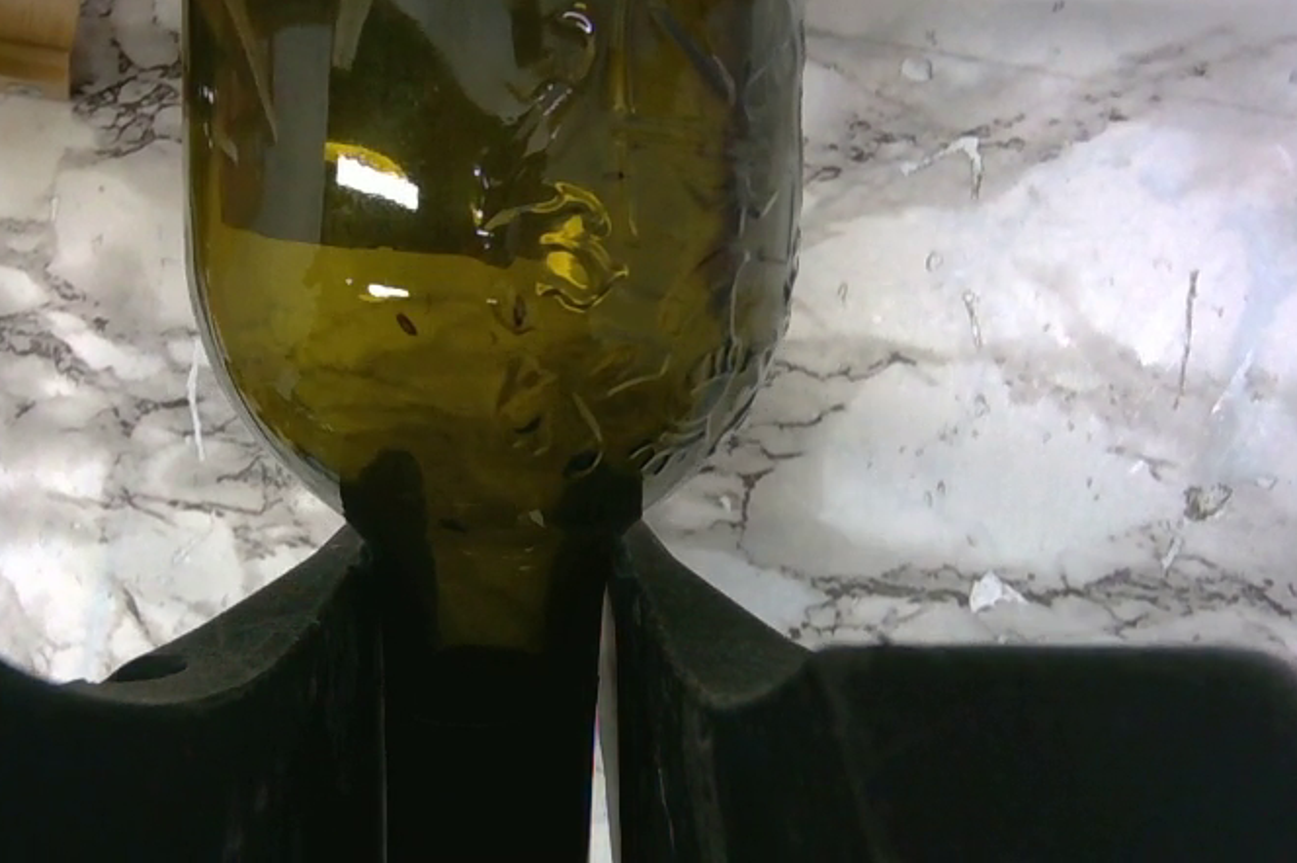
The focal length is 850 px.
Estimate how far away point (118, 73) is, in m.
0.222
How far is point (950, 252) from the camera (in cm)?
17.3
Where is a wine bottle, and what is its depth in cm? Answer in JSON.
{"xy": [495, 141], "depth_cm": 8.6}
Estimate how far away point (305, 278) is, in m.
0.094
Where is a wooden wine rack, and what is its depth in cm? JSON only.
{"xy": [12, 51], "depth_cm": 19.9}
